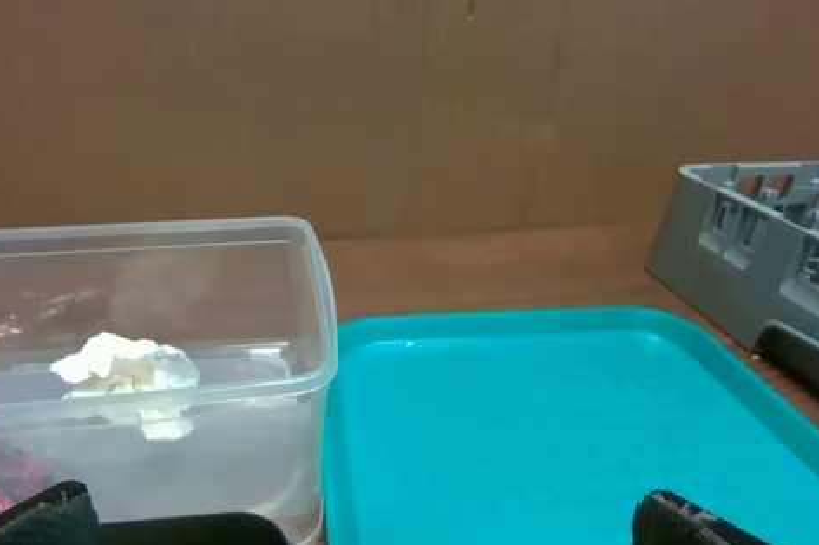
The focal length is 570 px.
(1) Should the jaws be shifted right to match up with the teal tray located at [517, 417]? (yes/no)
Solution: yes
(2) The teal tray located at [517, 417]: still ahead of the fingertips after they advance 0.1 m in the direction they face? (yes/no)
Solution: yes
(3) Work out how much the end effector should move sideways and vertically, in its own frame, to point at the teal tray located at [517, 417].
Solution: 0.098 m right / 0.150 m down
